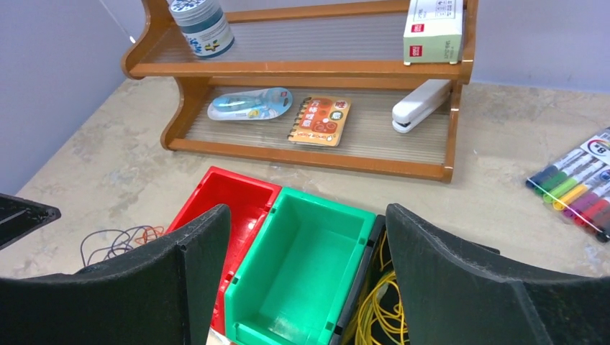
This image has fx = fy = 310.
Prompt: Is the horizontal gap from the marker pack at (570, 183) to the left edge bigger than half the image width?
Response: yes

Prompt: Moving the marker pack at (570, 183) which way, right or left, would make it more off-centre in the picture?
Response: right

